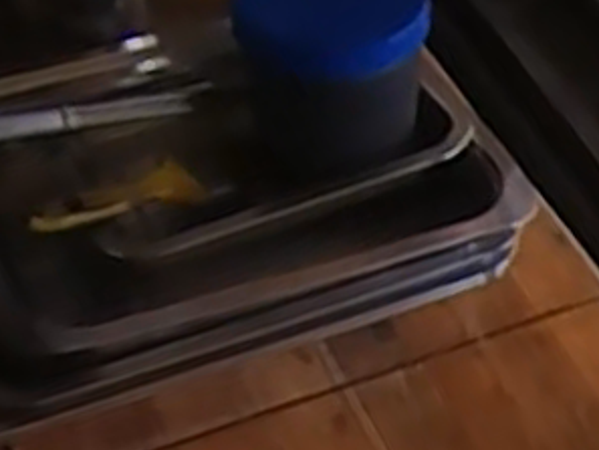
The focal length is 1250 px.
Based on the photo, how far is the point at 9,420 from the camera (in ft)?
2.243

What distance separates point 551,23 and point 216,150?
47.0 cm

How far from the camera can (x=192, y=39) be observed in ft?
2.973

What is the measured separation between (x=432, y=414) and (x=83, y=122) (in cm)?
28.9

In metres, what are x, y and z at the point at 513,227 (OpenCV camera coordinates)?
(0.128, 0.001, 0.740)

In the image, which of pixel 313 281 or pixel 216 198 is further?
pixel 216 198

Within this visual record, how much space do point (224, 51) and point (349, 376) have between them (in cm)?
23.9

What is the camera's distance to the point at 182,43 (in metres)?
0.903

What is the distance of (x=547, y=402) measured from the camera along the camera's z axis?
75.8 cm

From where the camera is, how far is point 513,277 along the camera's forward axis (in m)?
0.806

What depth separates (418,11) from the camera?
74.6 cm

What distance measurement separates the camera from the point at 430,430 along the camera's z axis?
2.480ft

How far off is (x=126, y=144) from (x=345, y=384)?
22.1 cm

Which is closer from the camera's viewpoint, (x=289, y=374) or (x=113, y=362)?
(x=113, y=362)

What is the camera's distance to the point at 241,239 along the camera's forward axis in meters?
0.783

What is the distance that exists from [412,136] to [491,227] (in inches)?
3.29

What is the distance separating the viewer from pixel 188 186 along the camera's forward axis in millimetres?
776

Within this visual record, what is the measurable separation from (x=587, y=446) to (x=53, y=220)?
1.123 ft

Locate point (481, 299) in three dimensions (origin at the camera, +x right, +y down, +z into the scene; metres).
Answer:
(0.116, 0.048, 0.793)

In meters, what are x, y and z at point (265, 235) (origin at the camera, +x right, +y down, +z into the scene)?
(-0.021, 0.006, 0.787)

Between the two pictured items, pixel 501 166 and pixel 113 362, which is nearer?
pixel 113 362
